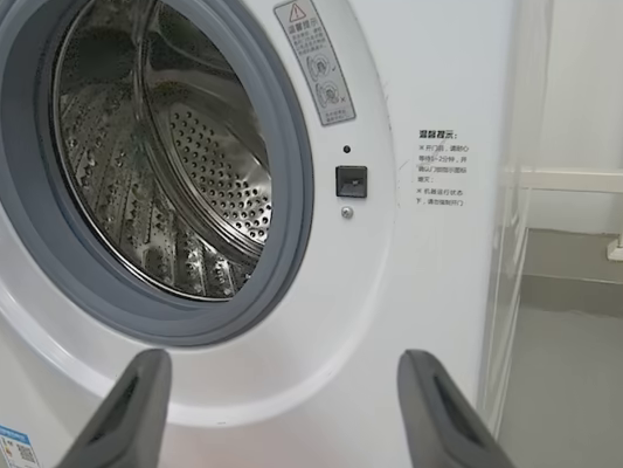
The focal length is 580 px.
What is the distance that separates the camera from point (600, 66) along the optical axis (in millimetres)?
1306

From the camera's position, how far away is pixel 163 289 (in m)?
0.643

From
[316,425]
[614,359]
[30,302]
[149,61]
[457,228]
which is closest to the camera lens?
[457,228]

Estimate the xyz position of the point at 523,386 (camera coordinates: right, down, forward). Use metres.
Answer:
(0.363, 0.263, 0.988)

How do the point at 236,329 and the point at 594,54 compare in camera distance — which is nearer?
the point at 236,329

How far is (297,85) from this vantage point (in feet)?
1.377

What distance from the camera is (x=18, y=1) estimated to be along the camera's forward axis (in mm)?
483

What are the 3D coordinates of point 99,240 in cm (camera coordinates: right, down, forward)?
(-24.6, 0.7, 65.6)

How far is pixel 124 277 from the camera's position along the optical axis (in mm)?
637

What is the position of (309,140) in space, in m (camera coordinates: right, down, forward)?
(-0.003, -0.066, 0.432)

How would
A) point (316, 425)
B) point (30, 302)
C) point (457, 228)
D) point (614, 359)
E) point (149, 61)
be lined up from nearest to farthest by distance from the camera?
point (457, 228), point (316, 425), point (30, 302), point (149, 61), point (614, 359)

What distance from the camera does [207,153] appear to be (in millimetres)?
863

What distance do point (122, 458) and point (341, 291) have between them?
0.384 meters

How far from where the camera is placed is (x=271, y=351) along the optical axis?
51.0cm

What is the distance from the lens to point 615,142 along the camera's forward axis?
1.333 meters

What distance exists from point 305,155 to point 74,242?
321mm

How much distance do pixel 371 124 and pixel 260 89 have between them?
8.4cm

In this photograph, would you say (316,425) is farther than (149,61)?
No

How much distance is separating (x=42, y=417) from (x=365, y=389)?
432 mm

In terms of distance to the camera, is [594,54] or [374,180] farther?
[594,54]

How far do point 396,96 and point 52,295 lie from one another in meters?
0.424

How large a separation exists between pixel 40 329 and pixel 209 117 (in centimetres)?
39.1

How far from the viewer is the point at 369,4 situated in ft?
1.205
